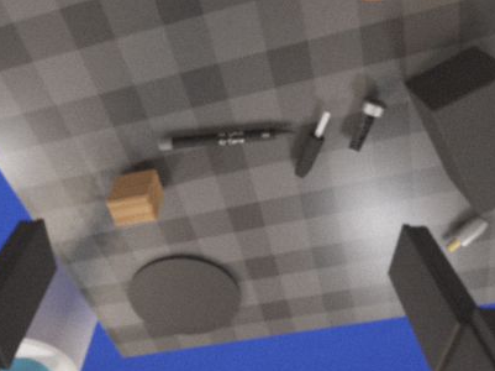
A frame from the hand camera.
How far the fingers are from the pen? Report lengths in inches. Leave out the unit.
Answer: 5.2
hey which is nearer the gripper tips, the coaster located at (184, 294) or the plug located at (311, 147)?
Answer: plug
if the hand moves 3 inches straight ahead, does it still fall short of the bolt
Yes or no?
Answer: yes
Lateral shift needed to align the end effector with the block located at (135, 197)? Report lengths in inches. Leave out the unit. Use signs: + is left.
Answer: 2.2
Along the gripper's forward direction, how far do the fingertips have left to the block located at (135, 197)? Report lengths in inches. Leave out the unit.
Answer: 4.1
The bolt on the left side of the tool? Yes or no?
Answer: no
